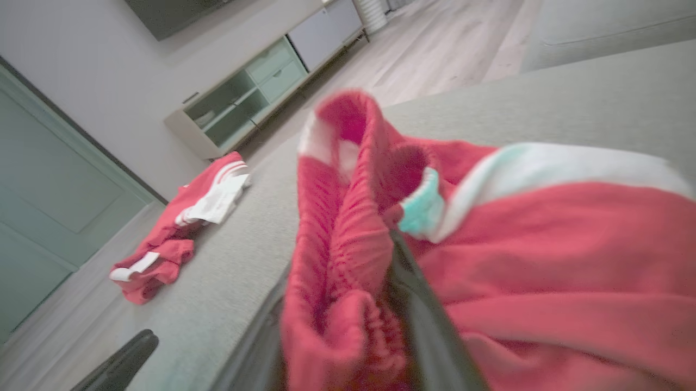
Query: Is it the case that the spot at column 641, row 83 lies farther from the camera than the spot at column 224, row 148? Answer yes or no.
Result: No.
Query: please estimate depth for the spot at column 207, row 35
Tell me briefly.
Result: Estimated at 1.91 m.
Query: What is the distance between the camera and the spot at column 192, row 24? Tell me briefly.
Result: Around 1.84 m.
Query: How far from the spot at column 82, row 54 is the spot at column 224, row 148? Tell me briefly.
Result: roughly 0.93 m
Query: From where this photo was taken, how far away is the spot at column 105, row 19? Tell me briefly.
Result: I'd say 1.52 m.
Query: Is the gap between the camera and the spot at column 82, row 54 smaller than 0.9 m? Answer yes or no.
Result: No.
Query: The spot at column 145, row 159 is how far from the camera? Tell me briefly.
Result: Roughly 1.77 m.
